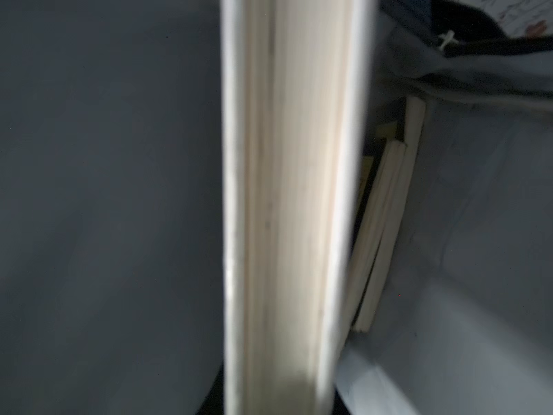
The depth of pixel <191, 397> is 69 millimeters.
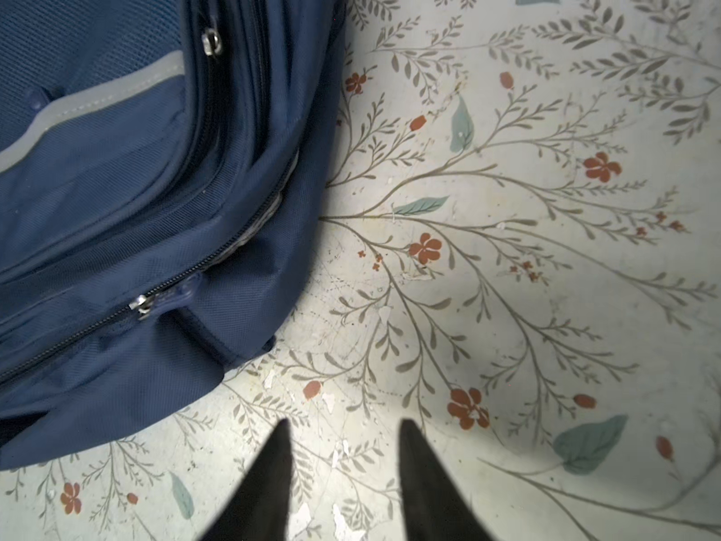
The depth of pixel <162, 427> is 180 millimeters.
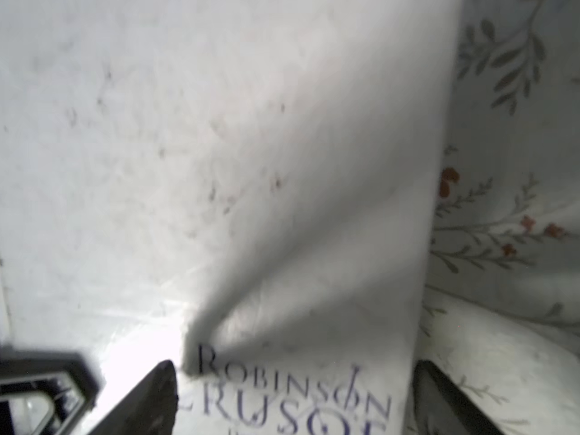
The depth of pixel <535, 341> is 98 millimeters.
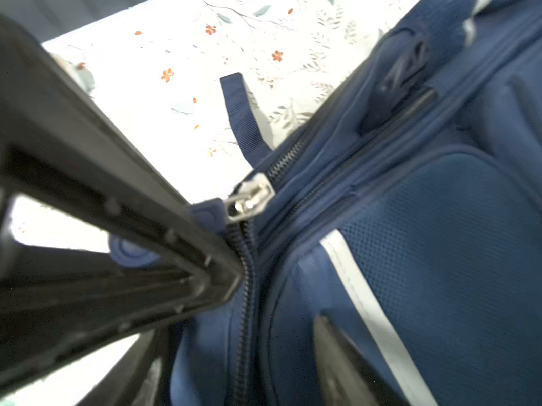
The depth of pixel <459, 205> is 121 millimeters.
